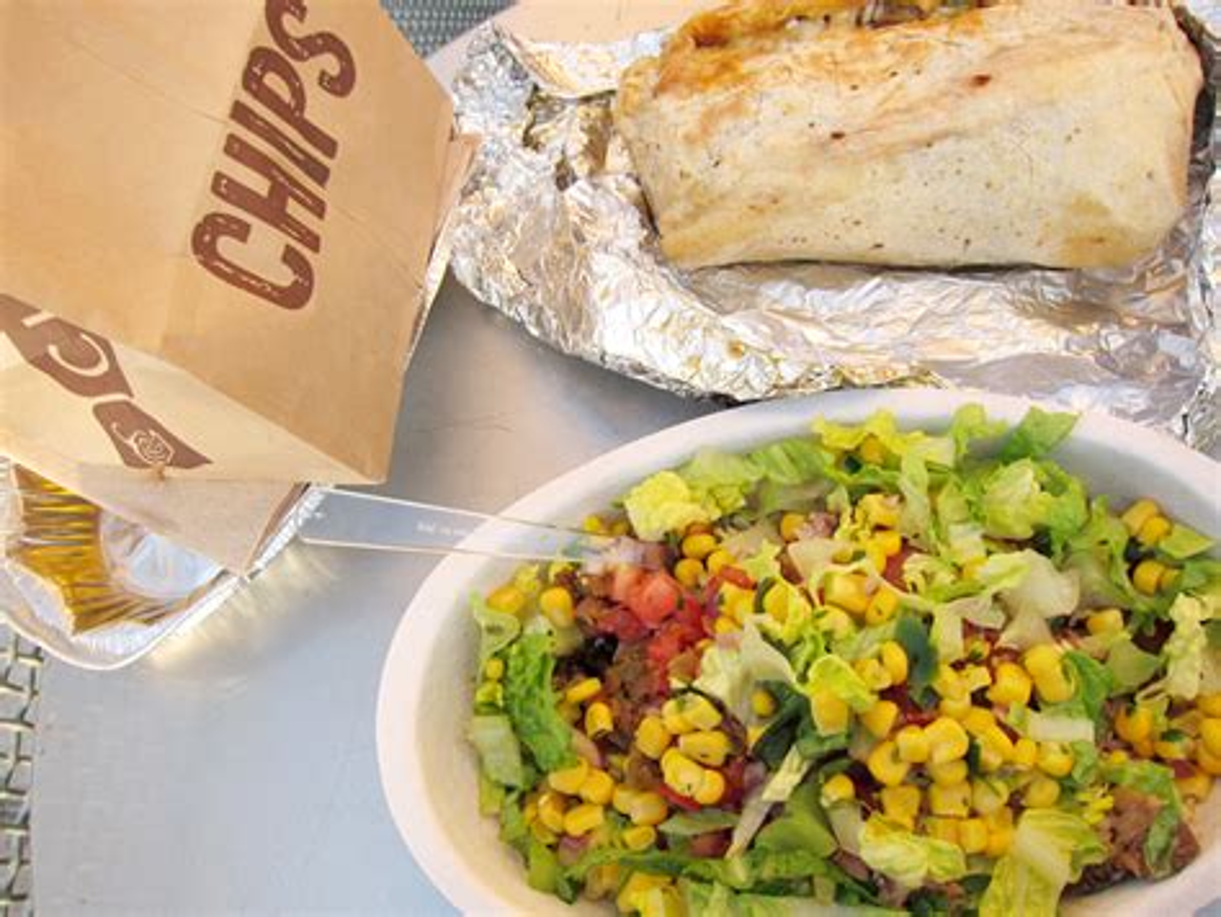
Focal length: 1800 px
**At what distance from the camera does the chopped romaine lettuce @ (537, 704) appear?
1. 25 cm
2. 45 cm**
2.

